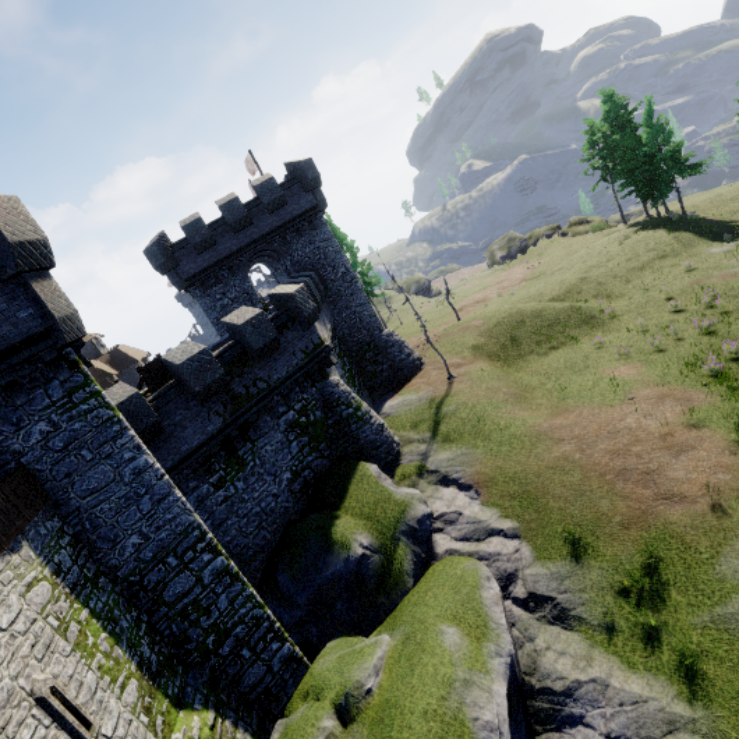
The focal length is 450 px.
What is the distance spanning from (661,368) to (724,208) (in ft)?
103

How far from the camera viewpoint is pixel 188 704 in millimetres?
10985

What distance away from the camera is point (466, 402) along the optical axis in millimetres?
24092

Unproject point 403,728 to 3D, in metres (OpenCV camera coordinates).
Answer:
(0.70, 7.60, 9.77)

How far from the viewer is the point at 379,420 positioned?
892 inches

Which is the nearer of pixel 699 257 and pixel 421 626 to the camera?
pixel 421 626

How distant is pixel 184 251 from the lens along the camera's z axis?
2663 cm

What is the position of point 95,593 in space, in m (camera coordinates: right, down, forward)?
(-6.35, 5.17, 10.14)

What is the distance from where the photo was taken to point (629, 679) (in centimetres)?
1125

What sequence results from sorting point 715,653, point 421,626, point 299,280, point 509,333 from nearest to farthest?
point 715,653 < point 421,626 < point 299,280 < point 509,333

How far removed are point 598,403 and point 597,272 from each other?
65.6ft

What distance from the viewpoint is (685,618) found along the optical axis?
1145 cm

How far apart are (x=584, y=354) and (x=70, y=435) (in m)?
24.4

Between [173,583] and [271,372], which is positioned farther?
[271,372]

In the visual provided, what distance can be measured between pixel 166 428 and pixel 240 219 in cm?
1528

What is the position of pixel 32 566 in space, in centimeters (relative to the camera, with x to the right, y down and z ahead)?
(-688, 402, 885)

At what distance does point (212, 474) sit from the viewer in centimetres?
1802

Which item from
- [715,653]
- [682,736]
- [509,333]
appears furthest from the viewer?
[509,333]

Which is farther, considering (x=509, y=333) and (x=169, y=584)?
(x=509, y=333)

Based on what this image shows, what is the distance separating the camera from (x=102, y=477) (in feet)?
36.2

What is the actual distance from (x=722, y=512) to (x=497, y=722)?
8203 mm

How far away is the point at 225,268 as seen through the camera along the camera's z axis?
2789 centimetres

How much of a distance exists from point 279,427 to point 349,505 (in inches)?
182
